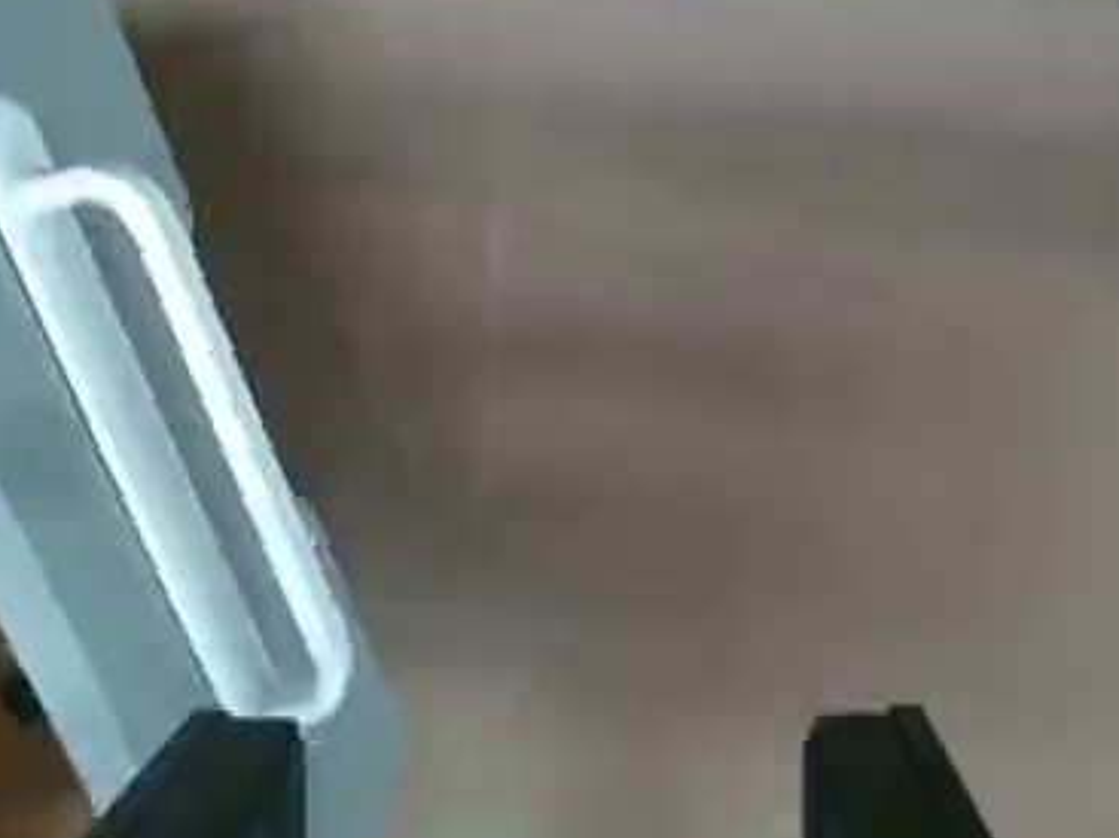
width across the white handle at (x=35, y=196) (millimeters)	39
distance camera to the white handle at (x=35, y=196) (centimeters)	28.4
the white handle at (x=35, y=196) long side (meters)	0.165
